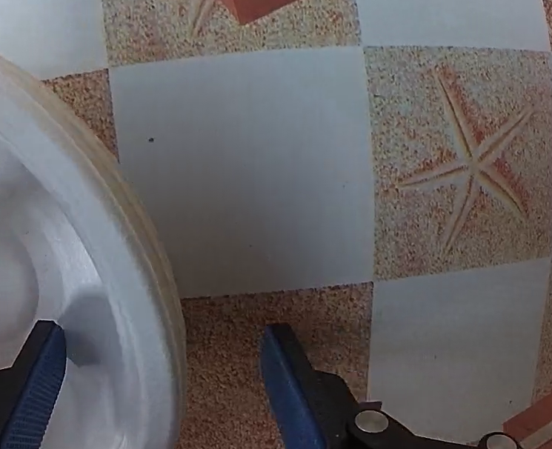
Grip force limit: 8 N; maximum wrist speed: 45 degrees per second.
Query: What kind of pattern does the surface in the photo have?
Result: It has a checked pattern of plain pale squares and speckled, sandy-looking squares.
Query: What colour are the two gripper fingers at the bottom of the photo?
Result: Dark blue and black
Query: How far back from the lens is the point at (x=321, y=263)? I need it in centimetres. No need to be exact. Leave out the unit.
Result: 12
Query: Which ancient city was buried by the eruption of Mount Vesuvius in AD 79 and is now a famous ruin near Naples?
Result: The city was Pompeii.
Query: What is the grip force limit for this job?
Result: 8 N
Query: Distance of the table at (x=232, y=137) from the lens? I need it in centimetres. No need to be exact. Leave out the unit.
Result: 11
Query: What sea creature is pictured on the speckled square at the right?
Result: A starfish
